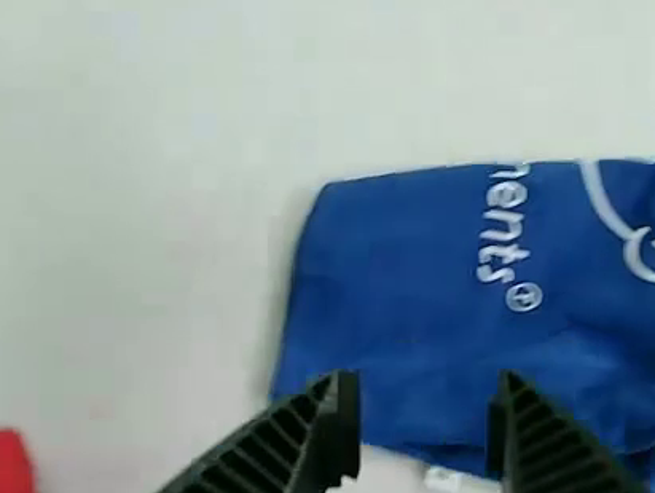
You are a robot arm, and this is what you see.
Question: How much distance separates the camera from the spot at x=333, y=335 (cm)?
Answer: 32.1 centimeters

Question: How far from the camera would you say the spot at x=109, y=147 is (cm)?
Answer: 38.8 centimeters

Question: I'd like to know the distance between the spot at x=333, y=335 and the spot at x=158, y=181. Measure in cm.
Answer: 12.5 centimeters

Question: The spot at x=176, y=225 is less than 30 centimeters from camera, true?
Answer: no

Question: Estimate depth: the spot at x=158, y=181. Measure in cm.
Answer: 37.4 centimeters

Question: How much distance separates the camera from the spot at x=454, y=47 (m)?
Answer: 0.347 meters

